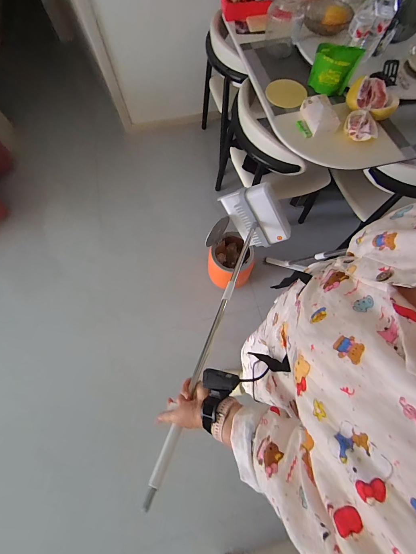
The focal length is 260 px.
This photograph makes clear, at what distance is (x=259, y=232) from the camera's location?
105.5cm

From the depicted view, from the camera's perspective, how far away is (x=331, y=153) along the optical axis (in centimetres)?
82.4

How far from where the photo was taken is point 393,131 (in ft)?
2.740

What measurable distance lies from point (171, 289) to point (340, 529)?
49.85 inches

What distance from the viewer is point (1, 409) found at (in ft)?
5.489

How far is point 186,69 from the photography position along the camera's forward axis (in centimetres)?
159.6

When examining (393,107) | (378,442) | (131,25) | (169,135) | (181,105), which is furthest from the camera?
(169,135)

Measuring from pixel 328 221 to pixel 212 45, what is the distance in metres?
1.163

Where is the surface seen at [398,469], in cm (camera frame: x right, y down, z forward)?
(13.4, 13.2, 20.1)

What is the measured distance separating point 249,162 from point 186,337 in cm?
94.7

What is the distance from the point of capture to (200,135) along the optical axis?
6.511 feet

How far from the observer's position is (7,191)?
172.6 cm

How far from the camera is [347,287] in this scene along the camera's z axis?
33.3 cm

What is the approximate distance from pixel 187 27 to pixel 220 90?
0.521 m

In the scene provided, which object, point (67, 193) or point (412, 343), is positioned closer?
point (412, 343)

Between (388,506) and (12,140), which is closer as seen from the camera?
(388,506)

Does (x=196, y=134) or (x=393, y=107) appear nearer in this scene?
(x=393, y=107)

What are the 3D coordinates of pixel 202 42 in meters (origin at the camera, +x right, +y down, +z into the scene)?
(-0.033, -1.507, 1.479)

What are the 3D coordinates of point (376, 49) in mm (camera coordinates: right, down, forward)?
(691, -938, 927)

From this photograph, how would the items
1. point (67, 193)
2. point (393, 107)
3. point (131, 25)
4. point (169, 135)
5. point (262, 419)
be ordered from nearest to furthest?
point (262, 419) → point (393, 107) → point (131, 25) → point (169, 135) → point (67, 193)

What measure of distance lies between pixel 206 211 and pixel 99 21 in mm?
1170

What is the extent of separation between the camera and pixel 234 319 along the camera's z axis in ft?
4.830

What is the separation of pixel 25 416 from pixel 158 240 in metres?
1.266
